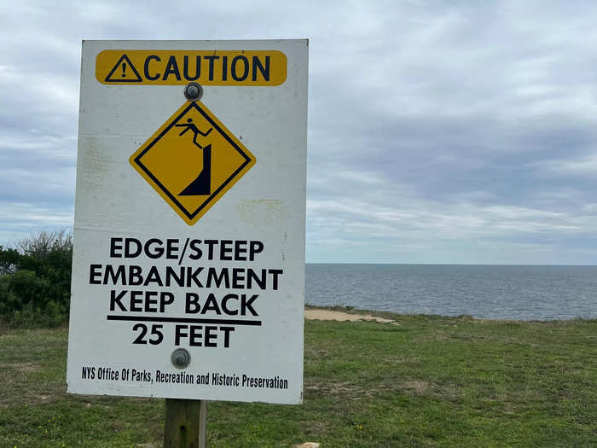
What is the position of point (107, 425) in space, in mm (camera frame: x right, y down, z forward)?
(-2652, 2800, 6906)

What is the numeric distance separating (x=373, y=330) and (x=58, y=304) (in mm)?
11413

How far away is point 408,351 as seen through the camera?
13.7 m

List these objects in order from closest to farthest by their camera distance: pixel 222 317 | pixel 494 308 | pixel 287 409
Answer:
pixel 222 317, pixel 287 409, pixel 494 308

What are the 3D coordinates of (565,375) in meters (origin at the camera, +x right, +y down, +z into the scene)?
(5.86, 3.31, 10.88)

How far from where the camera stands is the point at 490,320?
967 inches

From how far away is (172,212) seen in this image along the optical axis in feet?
8.21

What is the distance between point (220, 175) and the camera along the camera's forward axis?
8.21 feet

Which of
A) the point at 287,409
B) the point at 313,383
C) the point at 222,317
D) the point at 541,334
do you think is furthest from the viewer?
the point at 541,334

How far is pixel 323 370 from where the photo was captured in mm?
10711

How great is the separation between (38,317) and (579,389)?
16058 mm

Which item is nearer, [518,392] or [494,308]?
[518,392]

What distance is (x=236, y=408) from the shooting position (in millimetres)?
7996

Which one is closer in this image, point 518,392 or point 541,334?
point 518,392

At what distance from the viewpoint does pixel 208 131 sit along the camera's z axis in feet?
8.33

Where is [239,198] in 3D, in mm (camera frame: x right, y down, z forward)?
(-298, -129, 2494)

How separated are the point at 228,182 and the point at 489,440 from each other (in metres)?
6.20

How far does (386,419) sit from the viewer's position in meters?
7.61

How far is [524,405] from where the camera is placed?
338 inches

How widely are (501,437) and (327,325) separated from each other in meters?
12.7

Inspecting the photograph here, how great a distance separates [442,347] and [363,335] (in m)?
2.98

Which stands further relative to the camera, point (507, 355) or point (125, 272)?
point (507, 355)

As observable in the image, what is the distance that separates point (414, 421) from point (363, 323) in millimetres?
13673
